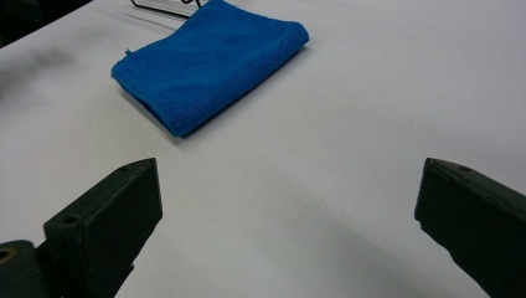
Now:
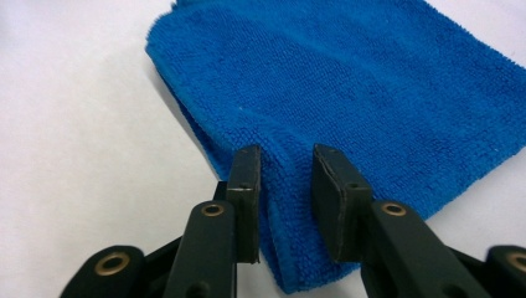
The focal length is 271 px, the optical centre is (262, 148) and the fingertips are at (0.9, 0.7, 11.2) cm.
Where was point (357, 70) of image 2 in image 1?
[210, 51]
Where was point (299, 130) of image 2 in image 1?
[182, 81]
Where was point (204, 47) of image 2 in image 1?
[138, 67]
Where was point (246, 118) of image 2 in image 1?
[158, 84]
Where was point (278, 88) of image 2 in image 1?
[174, 70]
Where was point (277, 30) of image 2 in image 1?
[173, 49]
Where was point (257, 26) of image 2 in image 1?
[163, 50]
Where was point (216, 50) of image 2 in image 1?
[144, 66]
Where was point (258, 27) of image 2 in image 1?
[164, 51]
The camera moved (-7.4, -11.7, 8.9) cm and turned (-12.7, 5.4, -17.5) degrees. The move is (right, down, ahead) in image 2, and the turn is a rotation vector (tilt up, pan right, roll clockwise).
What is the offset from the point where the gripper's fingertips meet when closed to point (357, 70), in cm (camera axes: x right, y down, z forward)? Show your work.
Match in image 1: (210, 51)
Lens distortion: small
Without the rotation = (210, 51) rotated by (12.7, -5.4, 17.5) degrees = (222, -43)
Disparity in x = 222 - 357 = -135 px
Pixels from centre = 222 - 262 = -40 px
Depth = (focal length · move right - pixels from centre · move ahead) / disparity = (271 · (-7.4) - (-40) · 8.9) / (-135) = (-2005.4 - (-356)) / (-135) = -1649.4 / (-135) = 12.2 cm
Right of the camera = (x - centre x) · depth / focal length = (357 - 262) · 12.2 / 271 = 4.3 cm
Down from the camera = (y - centre y) · depth / focal length = (70 - 148) · 12.2 / 271 = -3.5 cm
From the fingertips = (right, down, depth) - fingertips = (4.3, -3.5, 12.2) - (0.9, 0.7, 11.2) = (3.4, -4.2, 1.0) cm
Is that point where the fingertips would close? no
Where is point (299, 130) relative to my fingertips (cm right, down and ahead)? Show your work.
Match in image 1: (182, 81)
Lens distortion: small
Without the rotation = (182, 81) rotated by (12.7, -5.4, 17.5) degrees = (182, -19)
Disparity in y = -19 - 130 = -149 px
Pixels from centre = -19 - 148 = -167 px
Depth = (focal length · move down - pixels from centre · move ahead) / disparity = (271 · (-11.7) - (-167) · 8.9) / (-149) = (-3170.7 - (-1486.3)) / (-149) = -1684.4 / (-149) = 11.3 cm
Right of the camera = (x - centre x) · depth / focal length = (299 - 262) · 11.3 / 271 = 1.5 cm
Down from the camera = (y - centre y) · depth / focal length = (130 - 148) · 11.3 / 271 = -0.8 cm
From the fingertips = (right, down, depth) - fingertips = (1.5, -0.8, 11.3) - (0.9, 0.7, 11.2) = (0.6, -1.5, 0.1) cm
Is that point where the fingertips would close? maybe
